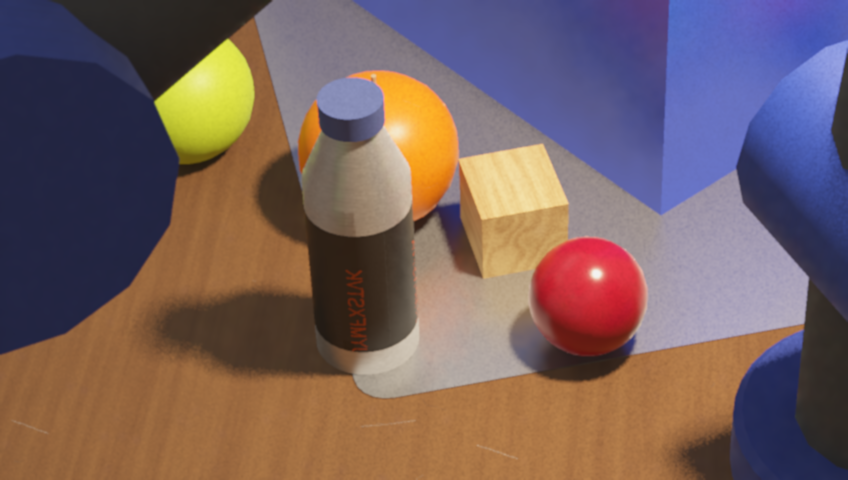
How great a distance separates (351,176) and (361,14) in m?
0.307

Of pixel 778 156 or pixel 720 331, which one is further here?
pixel 720 331

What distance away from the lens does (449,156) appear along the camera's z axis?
1.187m

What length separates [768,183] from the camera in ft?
3.214

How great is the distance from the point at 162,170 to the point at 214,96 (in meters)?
0.576

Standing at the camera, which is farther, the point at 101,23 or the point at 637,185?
the point at 637,185

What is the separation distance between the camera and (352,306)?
110.9 centimetres

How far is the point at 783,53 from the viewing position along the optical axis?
1215mm

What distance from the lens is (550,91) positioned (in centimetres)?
124.4

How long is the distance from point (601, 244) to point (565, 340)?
0.048 m

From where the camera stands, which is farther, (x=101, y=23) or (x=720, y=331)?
(x=720, y=331)

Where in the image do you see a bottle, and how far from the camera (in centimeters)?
(360, 233), 107.8 centimeters

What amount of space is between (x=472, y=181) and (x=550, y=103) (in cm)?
9.1

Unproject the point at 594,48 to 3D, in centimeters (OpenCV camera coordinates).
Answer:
(8.6, -9.6, 119.4)

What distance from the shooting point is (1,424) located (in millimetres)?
1124

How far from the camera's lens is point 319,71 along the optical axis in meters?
1.316

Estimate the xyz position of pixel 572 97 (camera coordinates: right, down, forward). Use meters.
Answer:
(0.077, -0.074, 1.230)

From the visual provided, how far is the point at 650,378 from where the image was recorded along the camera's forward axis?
113.1cm

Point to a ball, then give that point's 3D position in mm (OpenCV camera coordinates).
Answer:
(588, 296), at (76, 26, 1104)
